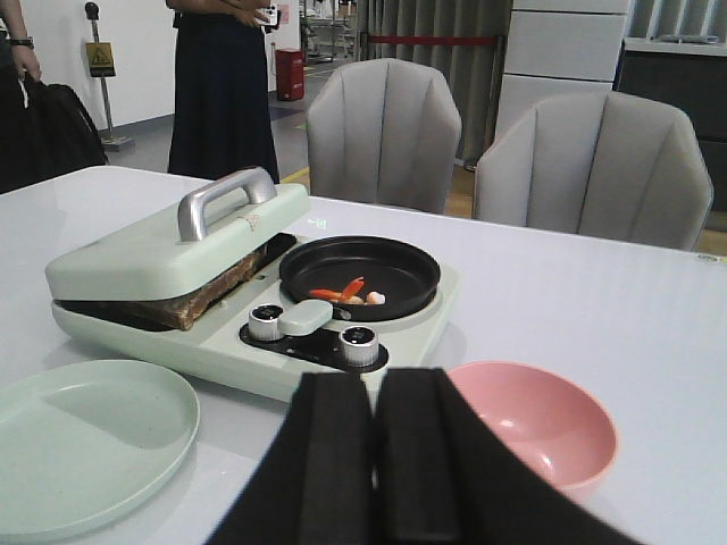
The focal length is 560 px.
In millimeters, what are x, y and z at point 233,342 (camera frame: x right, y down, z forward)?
(-107, 70, 470)

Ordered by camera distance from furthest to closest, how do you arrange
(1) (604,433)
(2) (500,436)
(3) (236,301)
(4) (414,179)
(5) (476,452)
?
(4) (414,179) > (3) (236,301) > (2) (500,436) > (1) (604,433) > (5) (476,452)

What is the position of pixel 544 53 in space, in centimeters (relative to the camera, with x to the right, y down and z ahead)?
(97.4, -108.7, 297.9)

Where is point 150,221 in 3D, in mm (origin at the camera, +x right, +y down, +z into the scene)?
(-219, -39, 587)

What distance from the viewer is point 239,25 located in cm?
220.8

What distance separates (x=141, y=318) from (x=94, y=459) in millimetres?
125

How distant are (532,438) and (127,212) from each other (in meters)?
0.734

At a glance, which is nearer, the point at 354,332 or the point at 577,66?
the point at 354,332

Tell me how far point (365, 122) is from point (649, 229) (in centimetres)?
94.1

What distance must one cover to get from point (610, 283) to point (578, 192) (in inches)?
24.37

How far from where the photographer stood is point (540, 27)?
2943 mm

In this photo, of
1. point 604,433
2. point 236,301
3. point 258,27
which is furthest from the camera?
point 258,27

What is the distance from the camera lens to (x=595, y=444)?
0.383m

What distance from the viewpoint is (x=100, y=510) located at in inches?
14.79

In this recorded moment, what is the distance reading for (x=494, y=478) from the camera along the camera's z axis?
0.244 ft

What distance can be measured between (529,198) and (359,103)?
2.371 feet

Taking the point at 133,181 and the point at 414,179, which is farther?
the point at 414,179

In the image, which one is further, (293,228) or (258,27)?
(258,27)

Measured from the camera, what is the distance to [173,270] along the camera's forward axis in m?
0.453

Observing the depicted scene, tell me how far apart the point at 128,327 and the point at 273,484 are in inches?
17.88

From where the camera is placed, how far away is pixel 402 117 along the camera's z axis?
1787mm

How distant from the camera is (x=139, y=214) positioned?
90.9 centimetres

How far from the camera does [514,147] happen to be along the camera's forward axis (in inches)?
50.21
